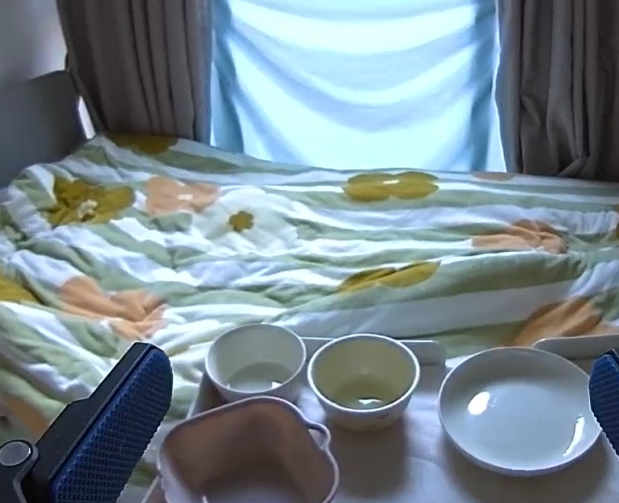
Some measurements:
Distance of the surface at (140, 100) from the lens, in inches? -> roughly 64.2 inches
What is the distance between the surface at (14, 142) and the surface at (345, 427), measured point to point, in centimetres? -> roughly 133.9 centimetres
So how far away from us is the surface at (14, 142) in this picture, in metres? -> roughly 1.308 metres
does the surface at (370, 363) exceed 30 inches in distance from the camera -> no
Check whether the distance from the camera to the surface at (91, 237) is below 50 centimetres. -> no
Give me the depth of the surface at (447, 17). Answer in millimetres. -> roughly 1454 millimetres
